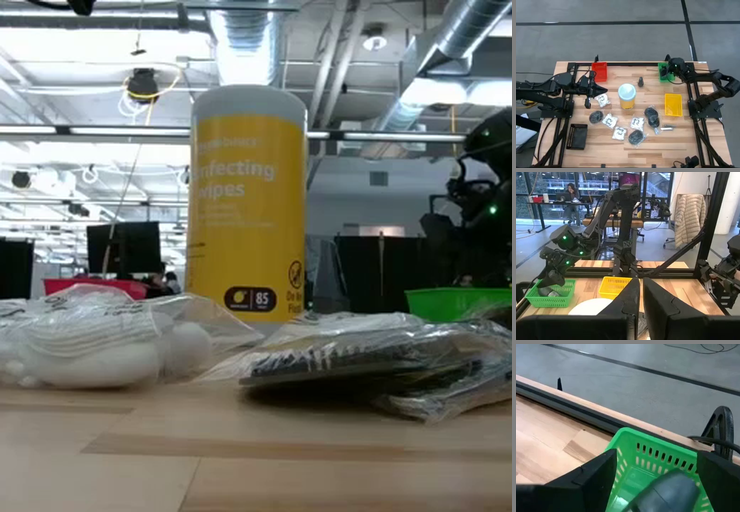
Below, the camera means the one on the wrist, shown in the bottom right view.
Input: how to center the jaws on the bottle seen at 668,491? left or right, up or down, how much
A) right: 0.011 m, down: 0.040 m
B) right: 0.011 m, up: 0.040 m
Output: A) right: 0.011 m, down: 0.040 m
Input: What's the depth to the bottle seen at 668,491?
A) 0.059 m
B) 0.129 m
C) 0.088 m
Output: B) 0.129 m
